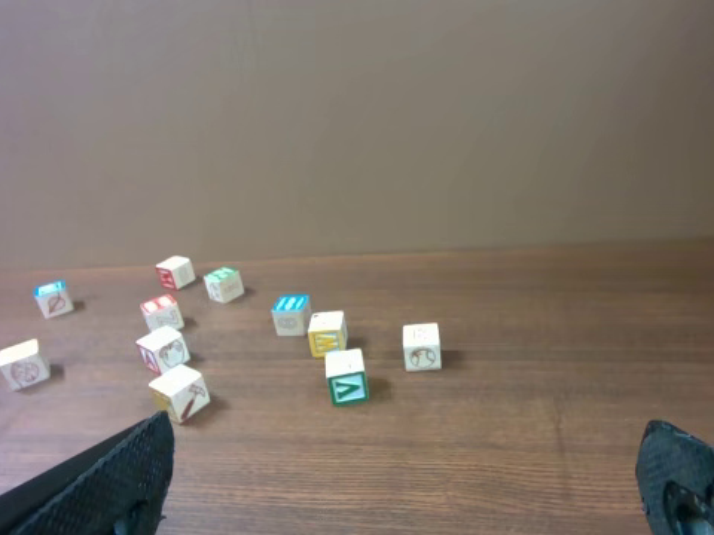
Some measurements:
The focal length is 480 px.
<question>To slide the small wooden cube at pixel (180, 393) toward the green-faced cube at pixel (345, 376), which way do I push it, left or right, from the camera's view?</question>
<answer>Right.</answer>
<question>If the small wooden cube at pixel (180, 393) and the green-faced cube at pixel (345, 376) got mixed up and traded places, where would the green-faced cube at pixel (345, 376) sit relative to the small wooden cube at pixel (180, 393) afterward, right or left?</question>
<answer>Left.</answer>
